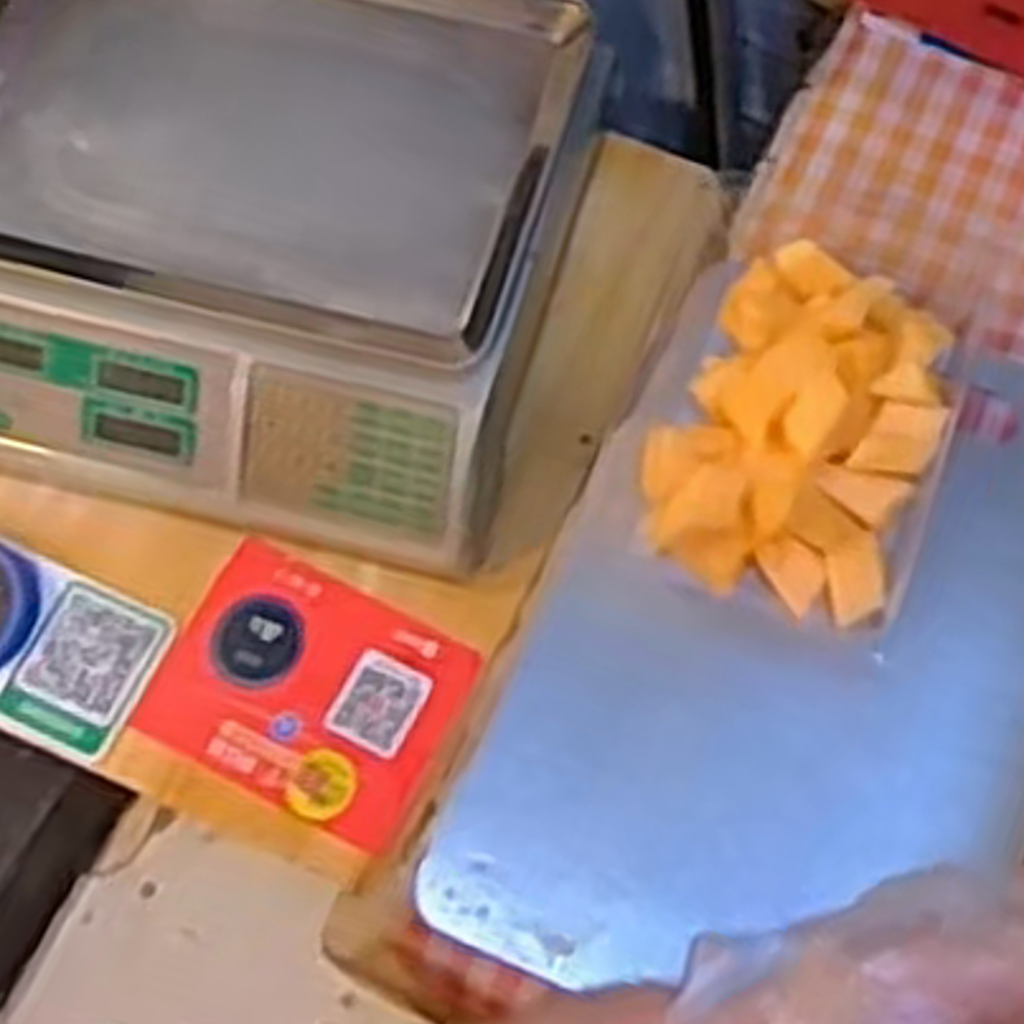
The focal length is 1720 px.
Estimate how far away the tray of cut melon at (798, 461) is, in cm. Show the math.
Edges: (839, 260), (718, 593)
Real size ≈ 16.7 cm
Size in the image = √((839 - 718)² + (593 - 260)²) = 354 px
Distance = focal length × real size / size in the image = 1720 × 16.7 / 354 = 81.1 cm
